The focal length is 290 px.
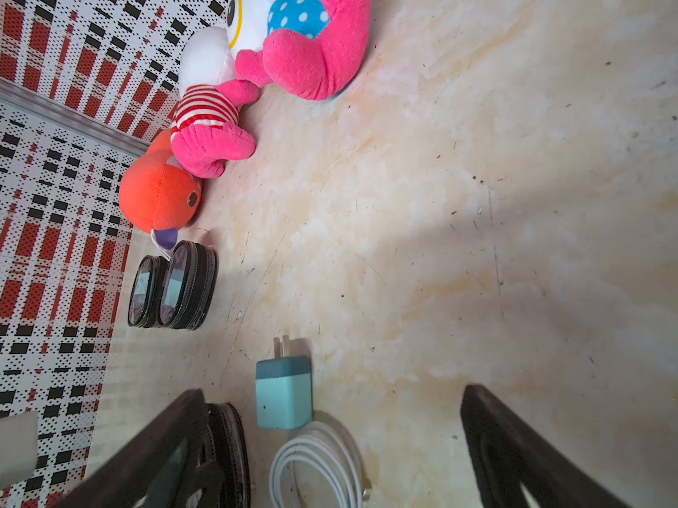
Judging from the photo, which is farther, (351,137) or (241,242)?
(241,242)

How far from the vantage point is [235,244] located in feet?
1.144

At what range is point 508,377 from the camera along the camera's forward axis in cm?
14.8

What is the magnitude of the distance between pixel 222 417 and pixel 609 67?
35.9 centimetres

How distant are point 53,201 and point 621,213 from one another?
3.004 feet

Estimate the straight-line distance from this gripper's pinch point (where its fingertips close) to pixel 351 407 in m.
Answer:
0.116

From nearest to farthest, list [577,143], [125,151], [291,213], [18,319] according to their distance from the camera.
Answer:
[577,143] → [291,213] → [18,319] → [125,151]

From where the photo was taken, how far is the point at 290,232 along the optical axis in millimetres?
285

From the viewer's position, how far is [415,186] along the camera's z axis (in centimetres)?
20.5

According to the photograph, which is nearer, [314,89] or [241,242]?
[314,89]

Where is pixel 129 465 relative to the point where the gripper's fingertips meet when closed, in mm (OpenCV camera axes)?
(-46, -4, -31)

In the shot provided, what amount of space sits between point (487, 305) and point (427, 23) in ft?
0.693

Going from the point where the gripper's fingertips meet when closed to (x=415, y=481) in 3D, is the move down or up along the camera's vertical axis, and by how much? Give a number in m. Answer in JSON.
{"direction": "down", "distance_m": 0.071}

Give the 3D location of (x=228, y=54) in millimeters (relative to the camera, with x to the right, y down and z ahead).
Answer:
(-143, -239, 357)

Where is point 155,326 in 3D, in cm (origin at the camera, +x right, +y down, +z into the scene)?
(-28.5, 10.4, 43.3)

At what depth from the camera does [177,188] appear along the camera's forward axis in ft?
1.238

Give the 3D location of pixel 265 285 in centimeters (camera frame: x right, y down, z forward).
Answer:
(-7.6, 3.0, 29.2)

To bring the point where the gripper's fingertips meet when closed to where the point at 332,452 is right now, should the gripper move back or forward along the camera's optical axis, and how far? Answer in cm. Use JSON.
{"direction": "forward", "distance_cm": 8.7}

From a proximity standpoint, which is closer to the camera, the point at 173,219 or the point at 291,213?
the point at 291,213

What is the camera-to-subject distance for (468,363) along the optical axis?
0.526ft

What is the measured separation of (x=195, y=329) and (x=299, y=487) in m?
0.233

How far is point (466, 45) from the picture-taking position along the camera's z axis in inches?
7.94

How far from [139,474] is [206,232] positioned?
380 millimetres

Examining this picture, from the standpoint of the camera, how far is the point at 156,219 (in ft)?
1.237

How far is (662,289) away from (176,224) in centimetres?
46.3

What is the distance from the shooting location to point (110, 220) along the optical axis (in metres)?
0.698

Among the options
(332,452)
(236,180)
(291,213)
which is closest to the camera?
(332,452)
